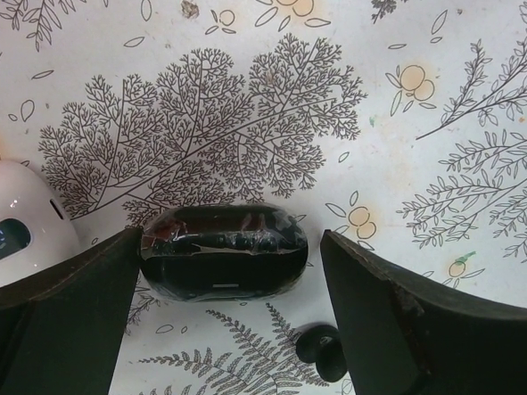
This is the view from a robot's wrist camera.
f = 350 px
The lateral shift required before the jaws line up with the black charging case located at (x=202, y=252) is 1.0 cm left.
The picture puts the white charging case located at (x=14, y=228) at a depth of 12.4 cm.
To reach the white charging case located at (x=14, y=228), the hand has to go left.
